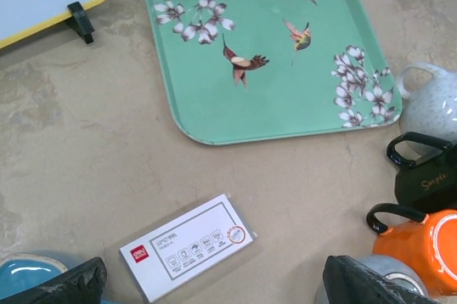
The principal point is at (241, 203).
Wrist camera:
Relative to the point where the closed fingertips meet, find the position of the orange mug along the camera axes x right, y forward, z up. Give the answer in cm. (19.6, 19.6, -1.2)
